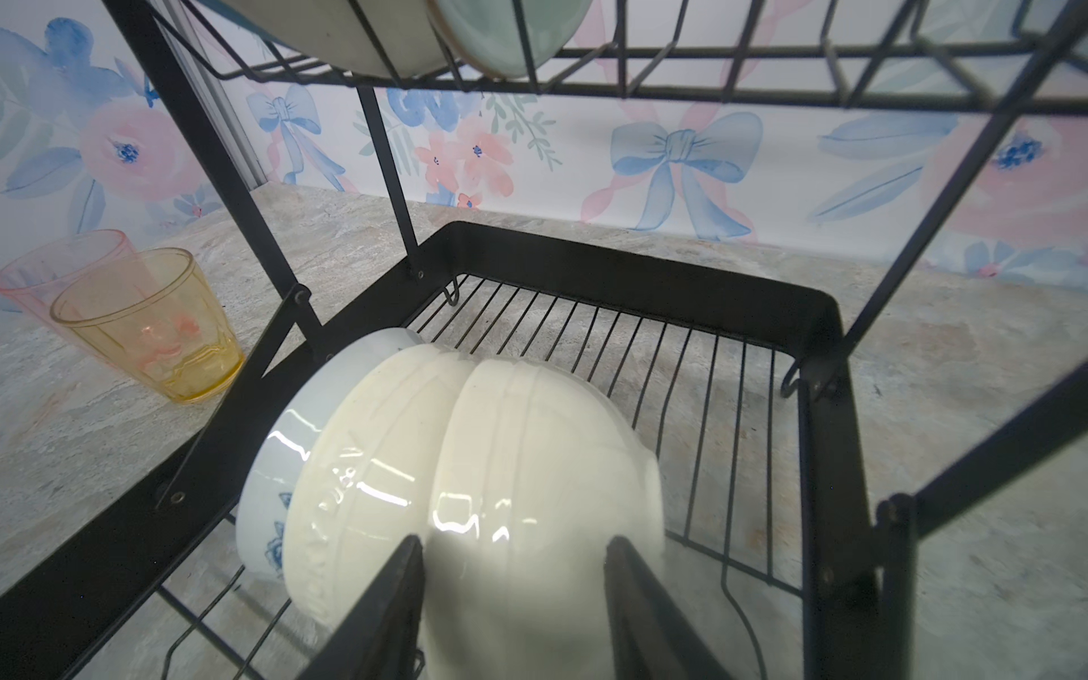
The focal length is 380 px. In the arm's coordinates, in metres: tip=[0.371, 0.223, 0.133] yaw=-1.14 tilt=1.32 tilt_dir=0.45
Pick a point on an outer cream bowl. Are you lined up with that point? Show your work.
Outer cream bowl: at (530, 447)
Where the gripper would land, going straight down: (510, 558)
Error right in the image ~ 0.006 m
Error up in the image ~ 0.025 m
Image right, in the arm's axes = (cos(yaw), sin(yaw)) = (cos(-1.14), sin(-1.14)) = (0.418, -0.909)
Image up, in the arm's axes = (-sin(yaw), cos(yaw)) = (0.909, 0.418)
Move = error right * image right + error up * image up = 0.006 * (0.418, -0.909) + 0.025 * (0.909, 0.418) = (0.025, 0.005) m
Goal = tip + move = (0.371, 0.223) + (0.025, 0.005) = (0.396, 0.228) m
Length of the move = sqrt(0.025**2 + 0.005**2) = 0.025 m
Lined up (within 0.02 m)? 0.025 >= 0.02, so no
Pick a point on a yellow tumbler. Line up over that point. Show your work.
Yellow tumbler: at (147, 323)
Where the gripper would land, going straight down: (510, 558)
Error right in the image ~ -0.245 m
Error up in the image ~ 0.162 m
Image right, in the arm's axes = (cos(yaw), sin(yaw)) = (cos(-1.14), sin(-1.14)) = (0.418, -0.909)
Image up, in the arm's axes = (-sin(yaw), cos(yaw)) = (0.909, 0.418)
Move = error right * image right + error up * image up = -0.245 * (0.418, -0.909) + 0.162 * (0.909, 0.418) = (0.045, 0.290) m
Goal = tip + move = (0.371, 0.223) + (0.045, 0.290) = (0.416, 0.513) m
Length of the move = sqrt(0.045**2 + 0.290**2) = 0.293 m
Lined up to begin with (within 0.02 m)? 0.293 >= 0.02, so no
